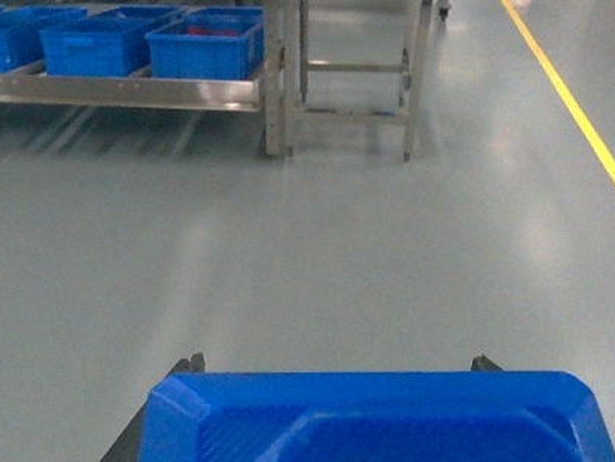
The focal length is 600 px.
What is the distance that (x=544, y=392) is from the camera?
67 millimetres

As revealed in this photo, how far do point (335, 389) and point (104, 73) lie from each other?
7.611 feet

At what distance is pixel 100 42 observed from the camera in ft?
7.02

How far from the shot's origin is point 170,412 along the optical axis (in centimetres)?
6.7

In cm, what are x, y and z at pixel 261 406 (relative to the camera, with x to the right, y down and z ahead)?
(-0.5, 1.9, 6.6)

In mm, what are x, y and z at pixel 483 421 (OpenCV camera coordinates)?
(18, 20, 63)

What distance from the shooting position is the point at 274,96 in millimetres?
2296

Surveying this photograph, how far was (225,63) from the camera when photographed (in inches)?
83.30

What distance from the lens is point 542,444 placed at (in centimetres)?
6.3

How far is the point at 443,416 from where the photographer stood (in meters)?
0.06

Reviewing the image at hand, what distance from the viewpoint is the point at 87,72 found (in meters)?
2.19
